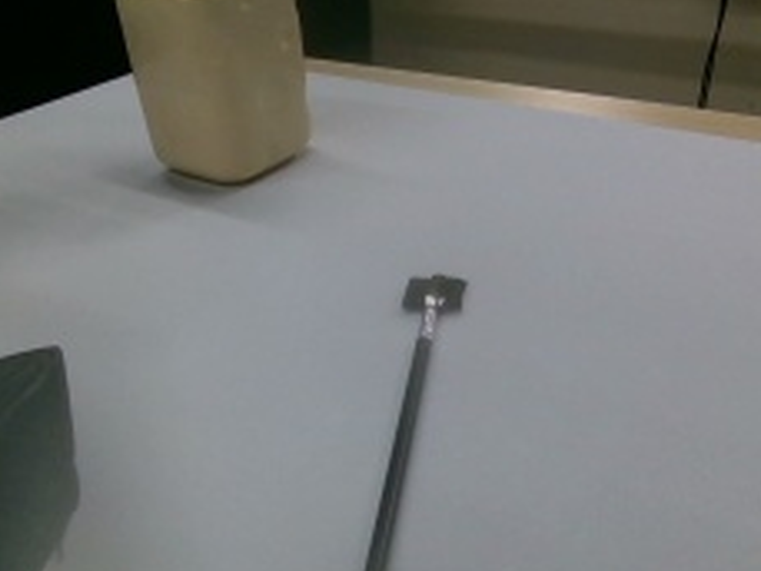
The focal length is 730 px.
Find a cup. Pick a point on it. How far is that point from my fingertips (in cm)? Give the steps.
Where the fingertips would meet: pixel (411, 366), depth ≈ 11.2 cm
Cup: pixel (211, 24), depth ≈ 38.1 cm
Ahead = object depth − fingertip depth = 38.1 − 11.2 = 26.9 cm
Right of the fingertips ≈ -8.5 cm
Down from the fingertips ≈ -16.5 cm
Straight-line distance = √(ahead² + right² + down²) = √(26.9² + (-8.5)² + (-16.5)²) = 32.7 cm
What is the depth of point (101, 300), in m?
0.342
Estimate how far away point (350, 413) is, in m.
0.259
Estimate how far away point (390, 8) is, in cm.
175.8
